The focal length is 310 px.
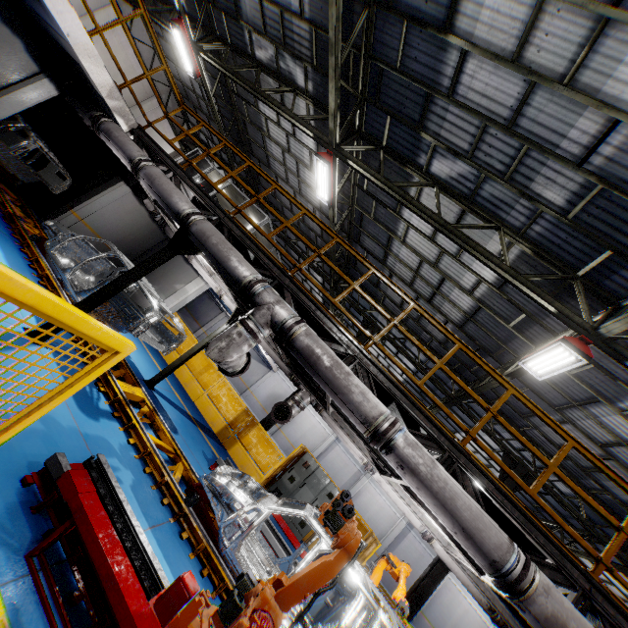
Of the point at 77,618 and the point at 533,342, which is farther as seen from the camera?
the point at 533,342

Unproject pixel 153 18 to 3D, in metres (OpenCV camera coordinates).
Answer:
(-6.35, -11.70, 12.42)

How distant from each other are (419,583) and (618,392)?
8.58 m

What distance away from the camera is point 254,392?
28781 millimetres

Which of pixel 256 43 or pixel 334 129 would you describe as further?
pixel 256 43

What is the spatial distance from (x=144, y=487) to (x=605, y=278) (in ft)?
31.7

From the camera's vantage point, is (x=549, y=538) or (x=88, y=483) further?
(x=549, y=538)

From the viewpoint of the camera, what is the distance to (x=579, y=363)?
6344mm

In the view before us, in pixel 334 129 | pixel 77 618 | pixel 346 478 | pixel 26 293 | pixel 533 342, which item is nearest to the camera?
pixel 26 293

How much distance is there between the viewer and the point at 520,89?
5.55 metres

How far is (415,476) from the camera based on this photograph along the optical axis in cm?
394

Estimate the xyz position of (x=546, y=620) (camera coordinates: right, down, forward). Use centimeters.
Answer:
(245, 324, 332)

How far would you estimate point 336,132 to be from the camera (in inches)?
331

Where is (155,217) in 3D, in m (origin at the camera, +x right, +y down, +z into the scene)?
(-6.05, -3.69, 11.98)

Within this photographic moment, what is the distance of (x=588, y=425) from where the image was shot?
9.48 m

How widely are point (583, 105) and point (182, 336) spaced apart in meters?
9.50

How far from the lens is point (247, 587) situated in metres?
3.46

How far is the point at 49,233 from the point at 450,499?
36.5 feet

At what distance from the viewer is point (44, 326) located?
18.5 feet

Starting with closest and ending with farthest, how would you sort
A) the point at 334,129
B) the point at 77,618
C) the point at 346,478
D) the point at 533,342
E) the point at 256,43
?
the point at 77,618 < the point at 334,129 < the point at 533,342 < the point at 256,43 < the point at 346,478

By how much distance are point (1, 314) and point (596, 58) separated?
398 inches

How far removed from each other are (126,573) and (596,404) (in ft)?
36.8

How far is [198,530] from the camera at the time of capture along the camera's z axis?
5406 millimetres
